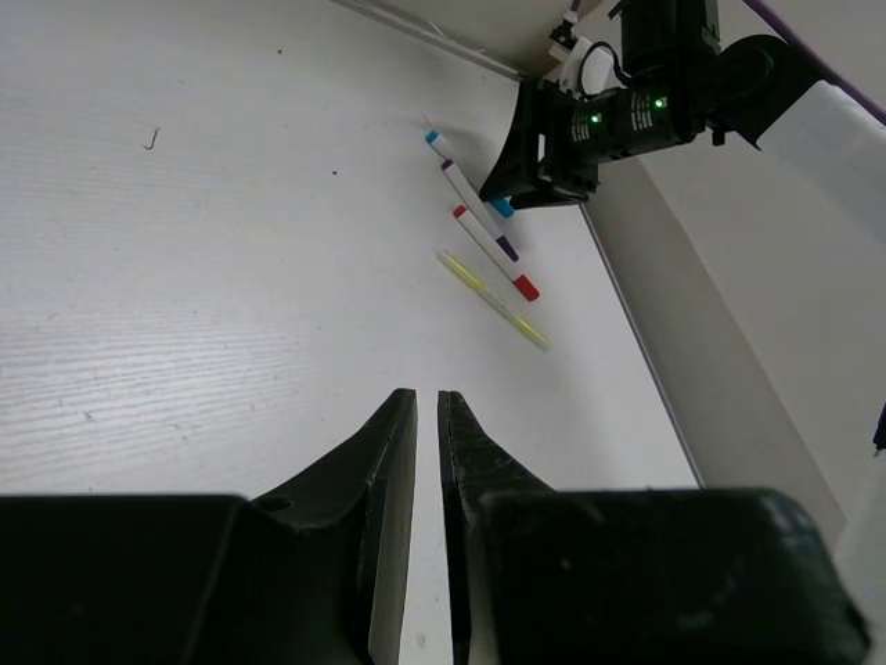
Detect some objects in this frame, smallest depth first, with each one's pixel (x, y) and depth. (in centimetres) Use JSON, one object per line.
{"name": "yellow highlighter pen", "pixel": [464, 275], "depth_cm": 49.0}
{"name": "red and white marker", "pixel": [467, 219], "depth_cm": 52.5}

